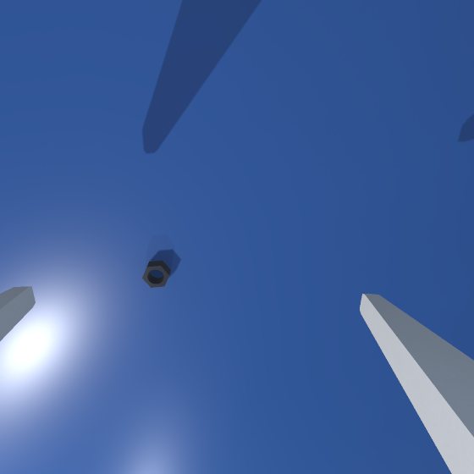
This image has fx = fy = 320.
How far does pixel (449,203) sit from the gripper fingertips (cm)? Answer: The fingertips are 10.9 centimetres from pixel (449,203).
How far laterally do the gripper fingers have to travel to be aligned with the nut (cm)? Answer: Just about 2.3 centimetres left.
How far forward along the approach axis does the nut sit relative to the gripper's fingertips (cm)? Answer: It's 3.6 centimetres.
Operator question: how far should I jog the arm left/right and up/down to center on pixel (378,383) (cm)? Answer: 8.5 centimetres right and 8.0 centimetres down, roughly.
Is pixel (404,166) leftwards compared to the claw? Write 1 for yes and 0 for no. Answer: 0
